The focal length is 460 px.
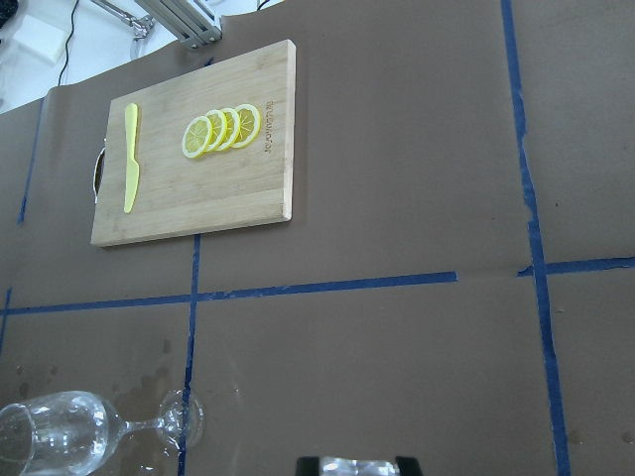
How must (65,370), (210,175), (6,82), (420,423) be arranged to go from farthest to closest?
(6,82) > (65,370) > (210,175) > (420,423)

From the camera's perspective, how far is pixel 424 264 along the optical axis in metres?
0.46

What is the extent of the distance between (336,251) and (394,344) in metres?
0.12

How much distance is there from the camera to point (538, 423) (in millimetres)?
380

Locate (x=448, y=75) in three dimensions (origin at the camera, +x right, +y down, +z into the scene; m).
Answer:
(0.140, -0.173, 0.492)

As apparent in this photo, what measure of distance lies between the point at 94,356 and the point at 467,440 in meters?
0.50

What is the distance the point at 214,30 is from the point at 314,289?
402 mm

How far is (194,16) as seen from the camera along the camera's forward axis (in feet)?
2.04

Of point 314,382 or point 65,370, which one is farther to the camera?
point 65,370

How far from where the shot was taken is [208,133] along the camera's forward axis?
0.59m

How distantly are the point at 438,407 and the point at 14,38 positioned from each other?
1.33m

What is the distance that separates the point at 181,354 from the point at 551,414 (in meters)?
0.41

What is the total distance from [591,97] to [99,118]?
0.71 meters

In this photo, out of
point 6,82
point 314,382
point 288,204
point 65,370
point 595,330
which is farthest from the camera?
point 6,82

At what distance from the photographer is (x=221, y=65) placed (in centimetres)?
63.1

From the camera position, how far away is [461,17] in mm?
502

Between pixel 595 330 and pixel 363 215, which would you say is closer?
pixel 595 330

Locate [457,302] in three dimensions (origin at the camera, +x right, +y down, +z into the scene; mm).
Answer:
(131, 63, 432)

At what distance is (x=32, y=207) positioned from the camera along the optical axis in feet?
2.59

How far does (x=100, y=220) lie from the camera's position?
26.40 inches

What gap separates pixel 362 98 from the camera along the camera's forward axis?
53.5 cm

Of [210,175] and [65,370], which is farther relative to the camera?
[65,370]

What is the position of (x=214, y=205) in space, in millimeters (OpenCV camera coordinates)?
(-131, -39, 578)
